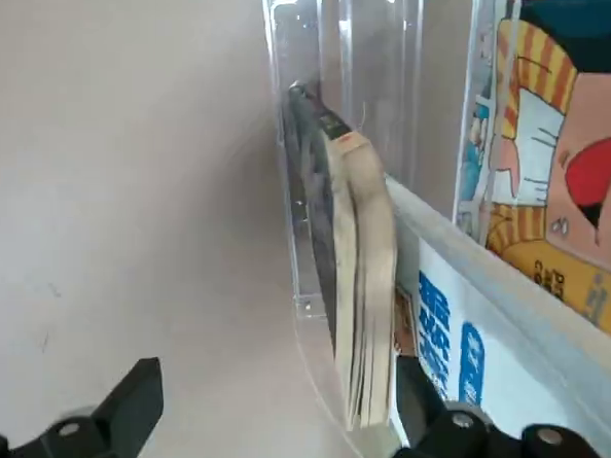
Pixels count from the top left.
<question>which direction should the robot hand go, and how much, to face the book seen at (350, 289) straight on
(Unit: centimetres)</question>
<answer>2.8 centimeters to the right, 2.2 centimeters up</answer>
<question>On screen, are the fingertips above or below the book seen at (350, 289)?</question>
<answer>below</answer>
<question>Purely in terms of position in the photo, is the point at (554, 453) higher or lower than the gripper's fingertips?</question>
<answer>lower</answer>
